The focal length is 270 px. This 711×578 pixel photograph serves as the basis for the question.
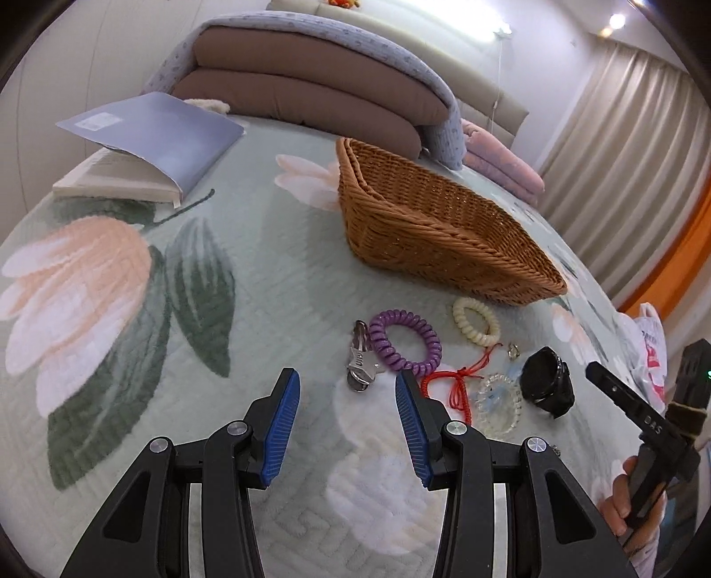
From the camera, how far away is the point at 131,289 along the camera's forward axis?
131 mm

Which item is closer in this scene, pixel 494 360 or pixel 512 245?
pixel 494 360

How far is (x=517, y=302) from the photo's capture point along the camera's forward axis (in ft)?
0.912

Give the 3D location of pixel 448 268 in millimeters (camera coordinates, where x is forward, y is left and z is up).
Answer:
(229, -86, 32)

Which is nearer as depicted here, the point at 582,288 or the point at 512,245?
the point at 512,245

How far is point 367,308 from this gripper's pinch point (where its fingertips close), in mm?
75

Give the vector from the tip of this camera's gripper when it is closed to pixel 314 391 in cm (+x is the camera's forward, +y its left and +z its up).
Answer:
(0.9, 1.9, -1.2)

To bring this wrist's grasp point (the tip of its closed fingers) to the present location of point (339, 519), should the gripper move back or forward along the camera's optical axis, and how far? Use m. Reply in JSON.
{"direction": "back", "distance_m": 0.033}

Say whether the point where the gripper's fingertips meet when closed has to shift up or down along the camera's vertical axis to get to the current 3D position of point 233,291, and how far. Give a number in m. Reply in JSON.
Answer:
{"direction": "up", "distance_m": 0.043}

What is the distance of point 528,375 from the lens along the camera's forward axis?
0.659 ft

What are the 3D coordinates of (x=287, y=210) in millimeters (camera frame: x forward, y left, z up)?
(245, 60, 90)

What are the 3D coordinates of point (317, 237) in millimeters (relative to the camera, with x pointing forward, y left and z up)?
(233, 28, 59)

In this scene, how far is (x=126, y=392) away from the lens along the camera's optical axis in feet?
0.317

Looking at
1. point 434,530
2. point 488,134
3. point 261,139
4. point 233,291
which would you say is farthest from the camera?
point 488,134

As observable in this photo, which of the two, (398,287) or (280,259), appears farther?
(398,287)

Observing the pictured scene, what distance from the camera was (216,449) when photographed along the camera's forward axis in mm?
65

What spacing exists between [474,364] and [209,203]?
0.868 feet

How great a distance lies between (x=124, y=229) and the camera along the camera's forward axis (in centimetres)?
15.6

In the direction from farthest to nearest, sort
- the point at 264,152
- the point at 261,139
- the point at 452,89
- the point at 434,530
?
1. the point at 452,89
2. the point at 261,139
3. the point at 264,152
4. the point at 434,530

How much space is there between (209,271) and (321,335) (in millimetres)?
86

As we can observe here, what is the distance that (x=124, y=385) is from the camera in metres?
0.098

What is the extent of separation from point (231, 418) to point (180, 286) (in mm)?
88

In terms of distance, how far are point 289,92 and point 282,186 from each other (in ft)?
1.190

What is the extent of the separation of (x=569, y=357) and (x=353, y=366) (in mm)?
324

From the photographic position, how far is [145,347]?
115mm

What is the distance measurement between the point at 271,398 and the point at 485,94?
81.96 inches

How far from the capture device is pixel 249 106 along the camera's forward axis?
441 mm
